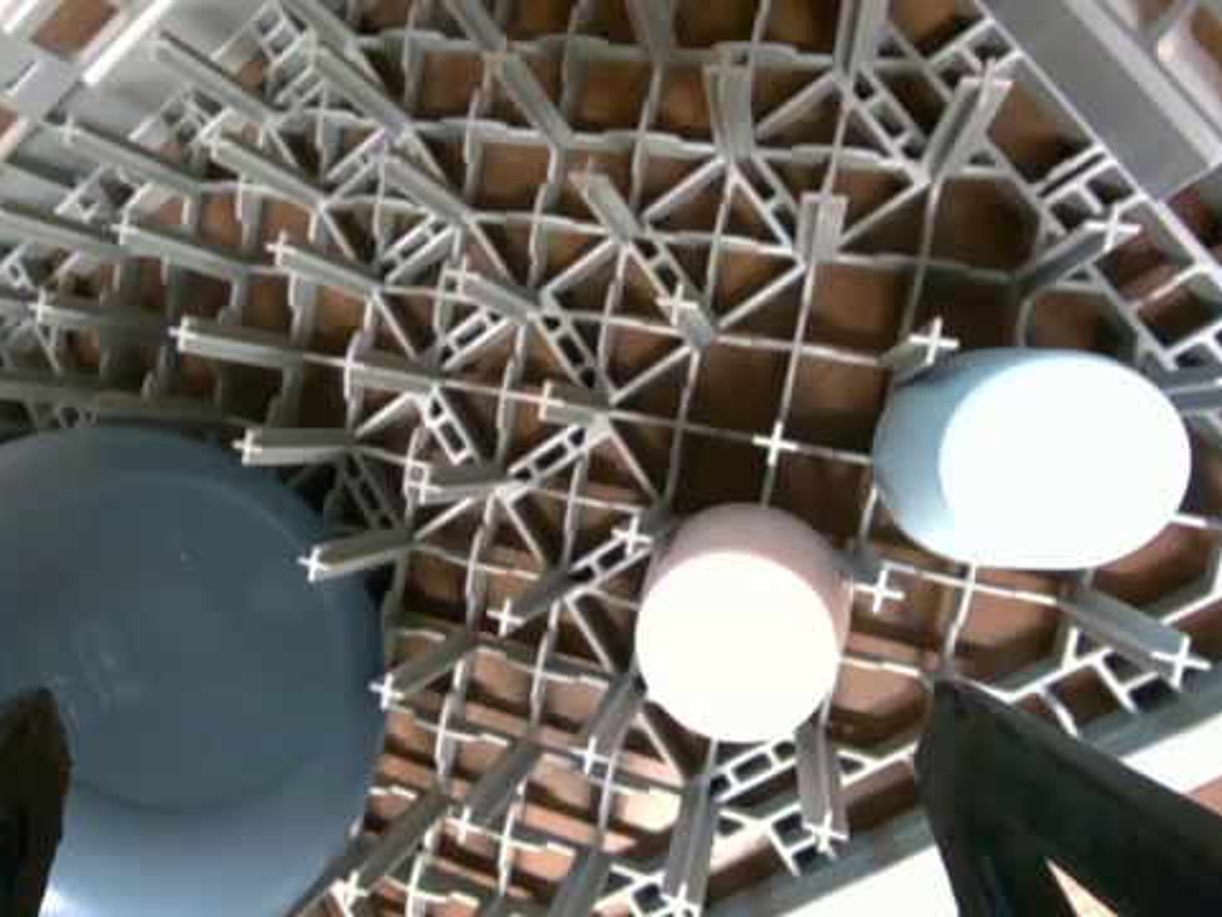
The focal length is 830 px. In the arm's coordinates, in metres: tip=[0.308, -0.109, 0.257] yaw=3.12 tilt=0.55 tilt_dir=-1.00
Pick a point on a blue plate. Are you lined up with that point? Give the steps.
Blue plate: at (85, 571)
Going straight down, the gripper lands at: (674, 583)
Offset right in the image ≈ -0.182 m
Offset up in the image ≈ -0.001 m
Image right, in the arm's axes = (cos(yaw), sin(yaw)) = (cos(3.12), sin(3.12)) = (-1.000, 0.022)
Image up, in the arm's axes = (-sin(yaw), cos(yaw)) = (-0.022, -1.000)
Move = offset right × image right + offset up × image up = -0.182 × (-1.000, 0.022) + (-0.001) × (-0.022, -1.000) = (0.182, -0.003) m
Target = tip + move = (0.308, -0.109) + (0.182, -0.003) = (0.490, -0.112) m
Length of the move = √(0.182² + (-0.003)²) = 0.182 m
Lined up (within 0.02 m)? 0.182 ≥ 0.02, so no
